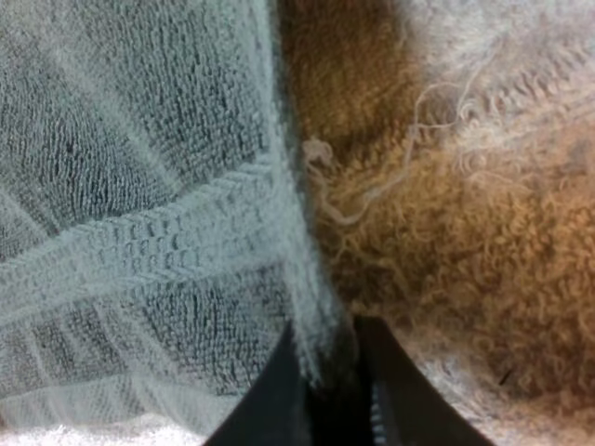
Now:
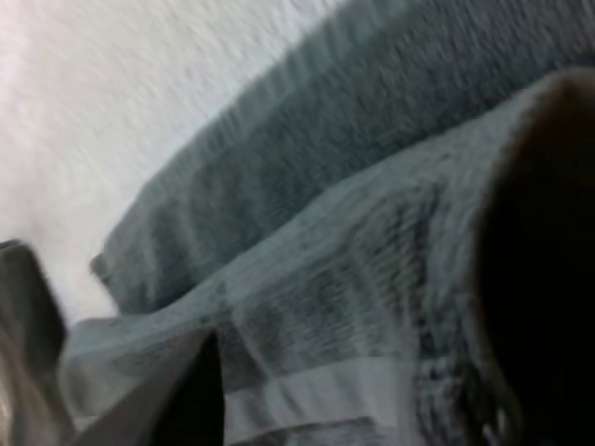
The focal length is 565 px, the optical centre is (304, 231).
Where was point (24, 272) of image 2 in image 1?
out of view
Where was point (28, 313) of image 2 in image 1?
out of view
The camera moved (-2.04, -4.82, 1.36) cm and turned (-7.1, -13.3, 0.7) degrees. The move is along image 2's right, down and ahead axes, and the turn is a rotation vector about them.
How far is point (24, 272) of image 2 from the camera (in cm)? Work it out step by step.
In image 1: out of view, so can't triangulate
Depth by eye ≈ 39.8 cm
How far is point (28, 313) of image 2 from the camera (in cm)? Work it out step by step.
In image 1: out of view, so can't triangulate
Depth by eye ≈ 39.6 cm
